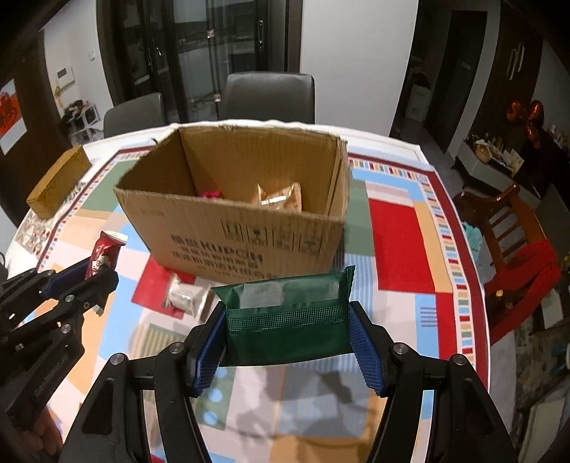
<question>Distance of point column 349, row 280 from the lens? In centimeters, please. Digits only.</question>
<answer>11.4</answer>
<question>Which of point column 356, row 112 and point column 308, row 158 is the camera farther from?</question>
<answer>point column 356, row 112</answer>
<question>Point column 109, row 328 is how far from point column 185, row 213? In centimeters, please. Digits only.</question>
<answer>24.1</answer>
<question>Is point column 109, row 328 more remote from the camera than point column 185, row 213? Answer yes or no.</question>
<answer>Yes</answer>
